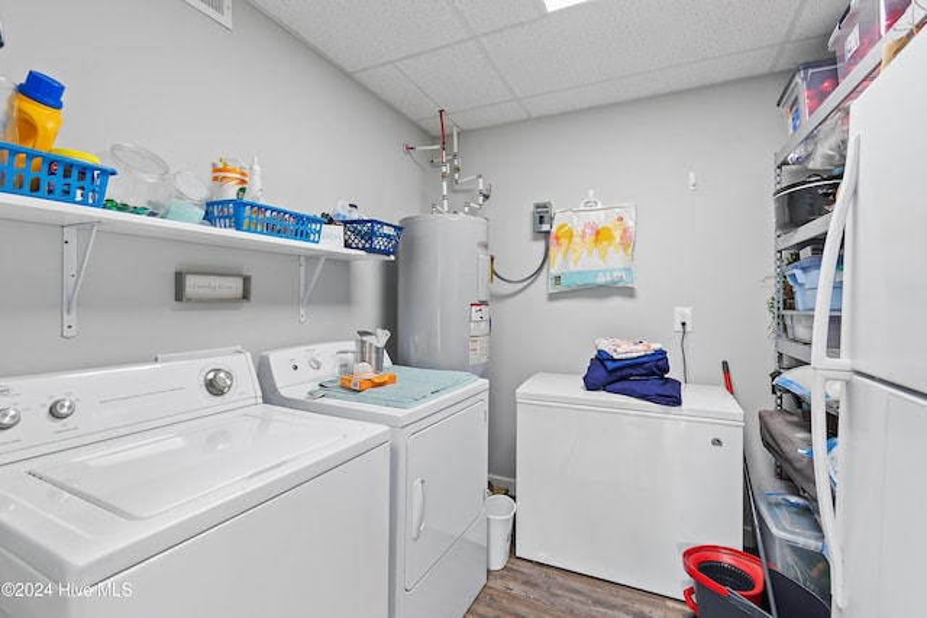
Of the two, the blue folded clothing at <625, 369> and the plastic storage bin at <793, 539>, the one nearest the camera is the plastic storage bin.
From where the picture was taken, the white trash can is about 2.04m away.
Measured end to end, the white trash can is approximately 0.30m.
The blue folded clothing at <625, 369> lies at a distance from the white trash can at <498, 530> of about 0.82m.
